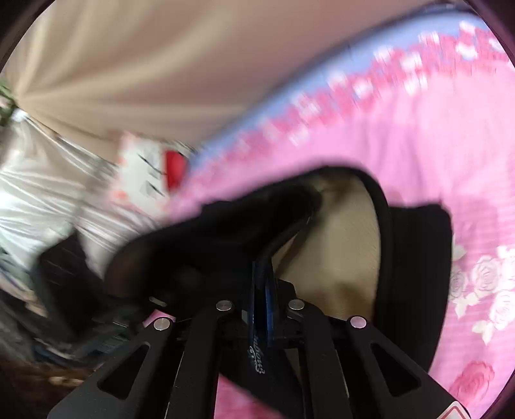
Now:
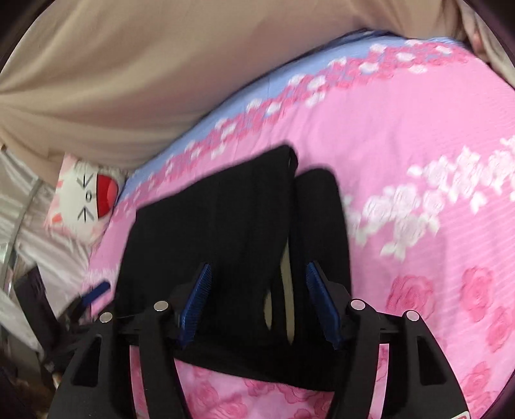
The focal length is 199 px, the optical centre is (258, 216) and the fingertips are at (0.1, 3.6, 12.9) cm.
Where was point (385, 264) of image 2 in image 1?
[469, 344]
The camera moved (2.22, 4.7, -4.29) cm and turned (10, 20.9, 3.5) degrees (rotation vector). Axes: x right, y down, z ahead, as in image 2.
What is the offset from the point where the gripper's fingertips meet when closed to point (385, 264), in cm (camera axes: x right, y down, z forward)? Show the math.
Match in image 1: (469, 344)
Lens distortion: too large to triangulate
Depth ≈ 11.6 cm
Right of the camera ≈ 8.9 cm
Down from the camera ≈ 3.3 cm
Offset = (right, down, depth) - fingertips = (8.9, 3.3, 11.6) - (0.1, 3.6, 12.9) = (8.8, -0.3, -1.3) cm
Would closing now pinch that exact spot? no
